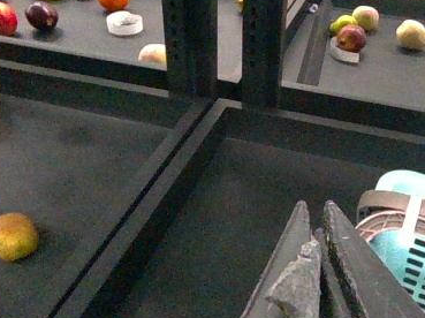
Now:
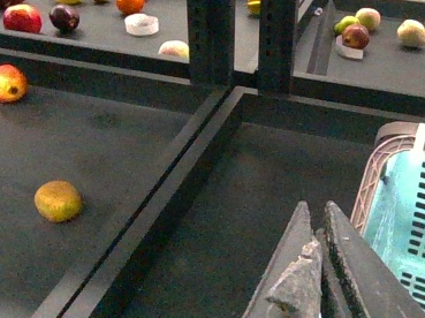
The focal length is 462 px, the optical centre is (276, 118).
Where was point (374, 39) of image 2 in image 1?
[372, 40]
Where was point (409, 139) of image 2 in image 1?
[397, 217]
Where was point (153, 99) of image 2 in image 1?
[129, 111]
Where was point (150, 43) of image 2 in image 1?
[132, 44]
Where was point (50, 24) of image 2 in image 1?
[26, 23]
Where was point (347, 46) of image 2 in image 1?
[342, 49]
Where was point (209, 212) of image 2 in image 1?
[181, 247]
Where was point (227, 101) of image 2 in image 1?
[208, 117]
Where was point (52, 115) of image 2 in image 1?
[19, 129]
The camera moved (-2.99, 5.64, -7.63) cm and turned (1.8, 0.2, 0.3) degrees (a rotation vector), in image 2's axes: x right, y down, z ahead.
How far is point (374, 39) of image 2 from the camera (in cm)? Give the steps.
In image 1: (372, 40)
Lens distortion: small
Without the rotation = (372, 40) rotated by (-1.8, -0.2, -0.3) degrees = (369, 54)
Parallax in y = 54 − 39 = 15 px
Pixels from centre = 54 − 118 = -64 px
Depth = (focal length × move down − pixels from centre × move ahead) / parallax = (462 × 5.64 − (-64) × (-7.63)) / 15 = (2605.68 − 488.32) / 15 = 2117.36 / 15 = 141.2 cm
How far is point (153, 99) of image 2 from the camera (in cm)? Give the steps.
In image 1: (129, 111)
Lens distortion: small
Without the rotation = (129, 111) rotated by (-1.8, -0.2, -0.3) degrees = (127, 126)
Parallax in y = 126 − 99 = 27 px
Pixels from centre = 126 − 118 = 8 px
Depth = (focal length × move down − pixels from centre × move ahead) / parallax = (462 × 5.64 − 8 × (-7.63)) / 27 = (2605.68 − (-61.04)) / 27 = 2666.72 / 27 = 98.8 cm
